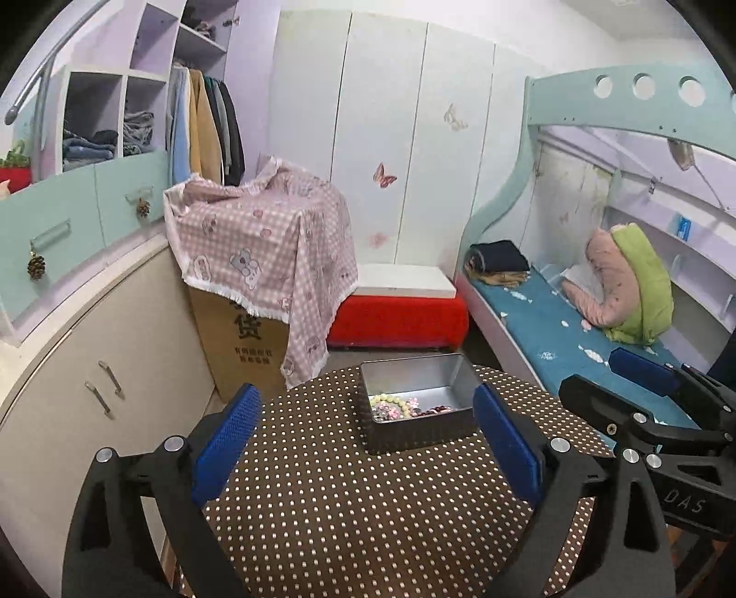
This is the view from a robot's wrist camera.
I'd like to know which is nearer the camera: the open metal tin at 416,442 or the dotted counter at 369,515.
dotted counter
How far does the camera sit from the surface at 267,382 in centimetres?
106.4
Which of the two, the surface at 261,111 or the surface at 340,400, is further from the camera?
surface at 261,111
is the surface at 409,451 further away than 20 centimeters from cam
Yes.
Which sits in front relative to the camera, the surface at 427,114 or the surface at 158,313?
surface at 158,313
What's the distance to the surface at 185,286 from the camera position in centimetres?
83.4
How far is the dotted counter at 369,515 to the open metal tin at 416,442 in centimetres?
10.4
Distance from the surface at 267,382 to the surface at 427,114 in centimetres?
148.6
